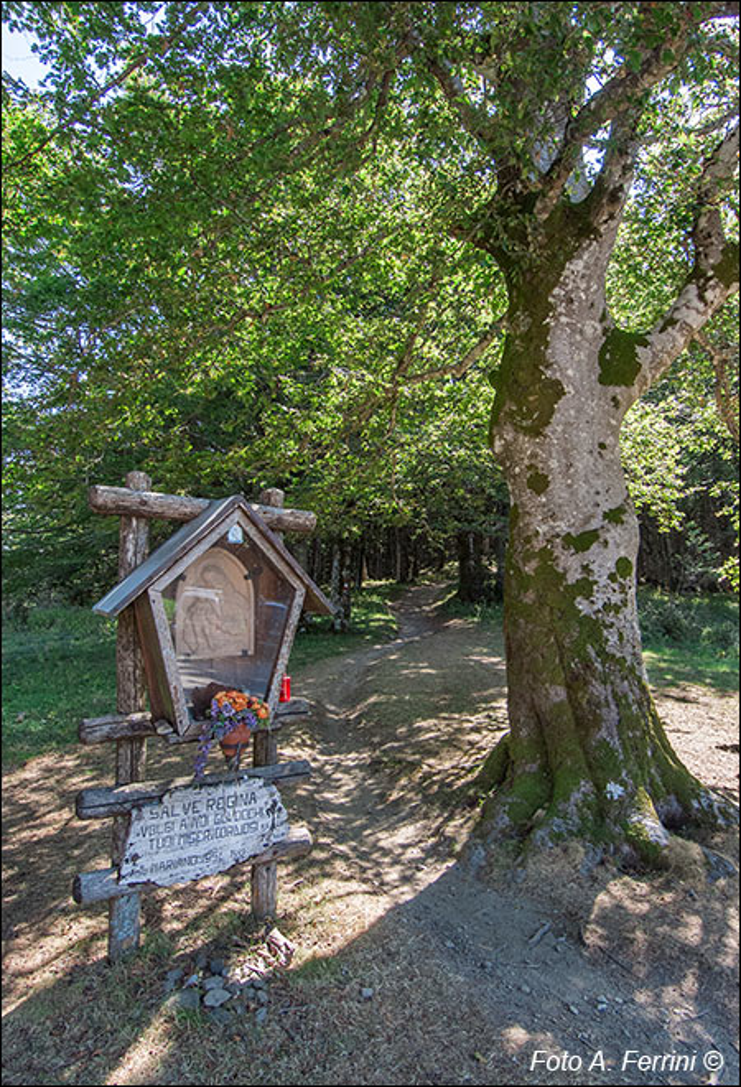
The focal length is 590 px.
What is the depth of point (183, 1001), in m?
3.53
